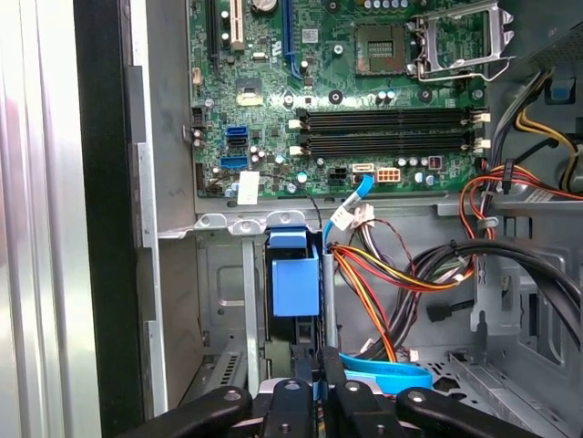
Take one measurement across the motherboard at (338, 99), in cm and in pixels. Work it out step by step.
Real size: about 24.4 cm
Edges: (191, 99), (484, 99)
Size in the image = 484 - 191 = 293 px
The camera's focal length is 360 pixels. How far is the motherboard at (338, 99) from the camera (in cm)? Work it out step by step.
Depth = focal length * real size / size in the image = 360 * 24.4 / 293 = 30.0 cm
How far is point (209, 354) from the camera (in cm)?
32.2
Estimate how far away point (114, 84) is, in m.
0.144
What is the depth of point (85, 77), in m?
0.144
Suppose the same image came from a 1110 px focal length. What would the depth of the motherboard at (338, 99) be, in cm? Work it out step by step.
Depth = focal length * real size / size in the image = 1110 * 24.4 / 293 = 92.4 cm
